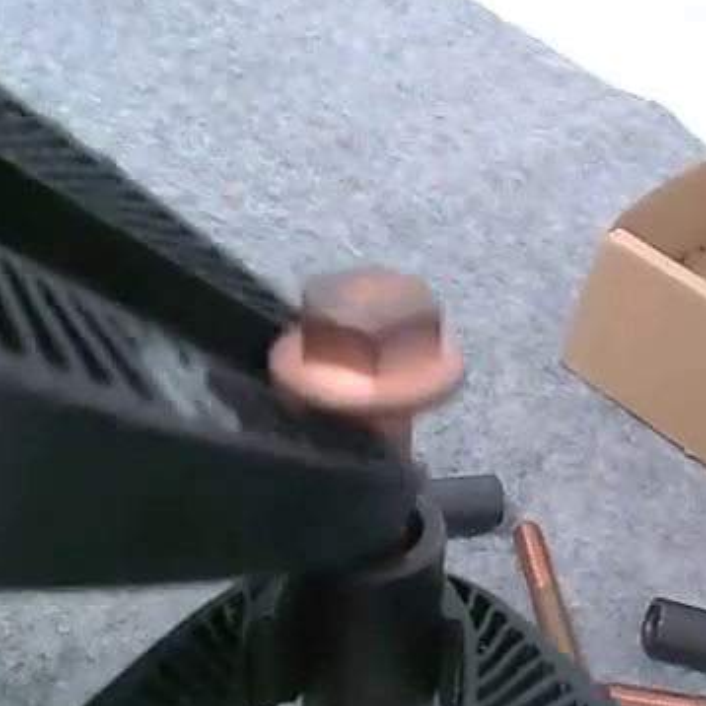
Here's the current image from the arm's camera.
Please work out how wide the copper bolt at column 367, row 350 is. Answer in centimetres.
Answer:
Approx. 1.9 centimetres.
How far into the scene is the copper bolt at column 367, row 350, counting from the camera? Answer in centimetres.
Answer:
Approx. 9.3 centimetres.
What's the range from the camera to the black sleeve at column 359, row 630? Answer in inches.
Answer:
Approx. 4.5 inches.
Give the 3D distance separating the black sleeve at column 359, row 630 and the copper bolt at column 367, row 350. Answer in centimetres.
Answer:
Approx. 4.0 centimetres.
